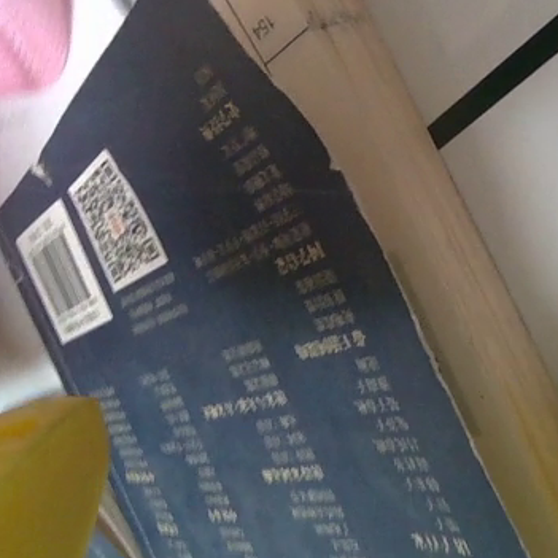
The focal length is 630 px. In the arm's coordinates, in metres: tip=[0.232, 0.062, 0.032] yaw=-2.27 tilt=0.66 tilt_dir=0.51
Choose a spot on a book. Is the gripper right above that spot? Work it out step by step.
Book: at (280, 307)
Where the gripper would land: (357, 411)
Gap right in the picture: about -0.014 m
Gap up in the picture: about 0.015 m
Picture right, in the arm's axes = (cos(yaw), sin(yaw)) = (cos(-2.27), sin(-2.27)) = (-0.644, -0.765)
Picture up, in the arm's axes = (-sin(yaw), cos(yaw)) = (0.765, -0.644)
Move = gap right * picture right + gap up * picture up = -0.014 * (-0.644, -0.765) + 0.015 * (0.765, -0.644) = (0.020, 0.001) m
New position = tip + move = (0.232, 0.062) + (0.020, 0.001) = (0.252, 0.063) m
Distance to move = sqrt(0.020^2 + 0.001^2) = 0.02002 m
Lined up (within 0.02 m)? 0.02002 >= 0.02, so no
